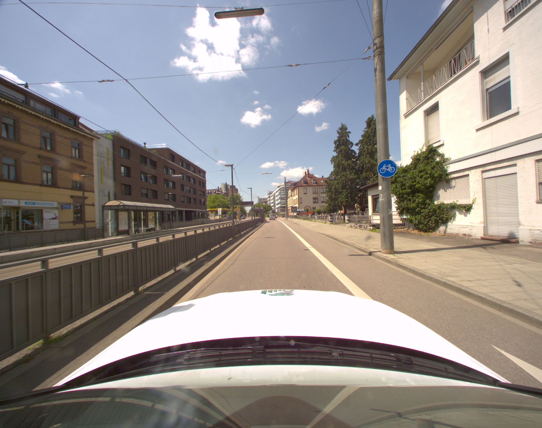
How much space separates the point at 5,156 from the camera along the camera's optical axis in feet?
59.0

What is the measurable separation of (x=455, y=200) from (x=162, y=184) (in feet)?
152

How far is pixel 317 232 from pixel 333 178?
794 inches

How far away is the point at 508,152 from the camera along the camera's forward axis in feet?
23.6

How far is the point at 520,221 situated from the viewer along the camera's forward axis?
6916 mm

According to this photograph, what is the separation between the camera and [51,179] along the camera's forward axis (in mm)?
21935

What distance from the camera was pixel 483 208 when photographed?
322 inches

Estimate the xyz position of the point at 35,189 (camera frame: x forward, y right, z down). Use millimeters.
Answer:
(19963, -23604, -2252)

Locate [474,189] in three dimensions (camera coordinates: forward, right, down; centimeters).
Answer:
(850, 837, -97)

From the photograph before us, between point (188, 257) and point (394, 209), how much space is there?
13.8 meters

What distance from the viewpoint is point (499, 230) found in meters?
7.67

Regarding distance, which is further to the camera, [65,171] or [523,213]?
[65,171]

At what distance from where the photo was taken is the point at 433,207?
33.9 ft

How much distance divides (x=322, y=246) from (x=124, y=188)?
35.0 metres

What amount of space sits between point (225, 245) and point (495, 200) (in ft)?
36.0

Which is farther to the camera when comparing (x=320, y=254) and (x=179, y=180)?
(x=179, y=180)

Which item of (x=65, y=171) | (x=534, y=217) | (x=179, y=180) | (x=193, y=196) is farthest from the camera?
(x=193, y=196)

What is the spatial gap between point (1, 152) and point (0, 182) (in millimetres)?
2655

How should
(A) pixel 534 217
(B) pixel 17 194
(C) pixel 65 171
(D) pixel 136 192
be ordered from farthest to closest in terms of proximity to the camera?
(D) pixel 136 192 → (C) pixel 65 171 → (B) pixel 17 194 → (A) pixel 534 217

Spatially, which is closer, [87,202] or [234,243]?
[234,243]

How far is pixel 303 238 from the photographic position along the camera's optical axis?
1270 cm

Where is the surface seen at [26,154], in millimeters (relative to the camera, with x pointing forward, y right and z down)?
(19419, -23811, -5475)

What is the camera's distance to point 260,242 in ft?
35.5
